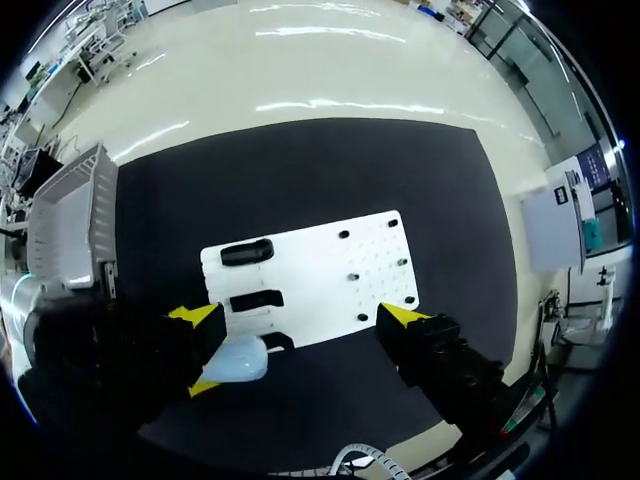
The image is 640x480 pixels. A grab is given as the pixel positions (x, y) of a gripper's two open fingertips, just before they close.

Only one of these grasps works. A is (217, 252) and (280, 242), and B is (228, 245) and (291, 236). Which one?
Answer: A

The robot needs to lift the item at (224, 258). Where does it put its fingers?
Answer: [[245, 236], [252, 272]]

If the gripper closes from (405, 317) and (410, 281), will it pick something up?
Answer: Yes

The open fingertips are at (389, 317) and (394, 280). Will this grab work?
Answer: No

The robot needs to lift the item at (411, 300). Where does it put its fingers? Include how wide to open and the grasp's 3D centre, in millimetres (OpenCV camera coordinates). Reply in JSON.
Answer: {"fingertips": [[407, 310], [411, 288]], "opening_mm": 34, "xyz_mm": [155, 101, 284]}

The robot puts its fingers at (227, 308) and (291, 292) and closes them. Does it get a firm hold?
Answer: Yes

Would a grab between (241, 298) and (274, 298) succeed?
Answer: No

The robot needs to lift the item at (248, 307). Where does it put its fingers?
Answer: [[255, 282], [261, 314]]

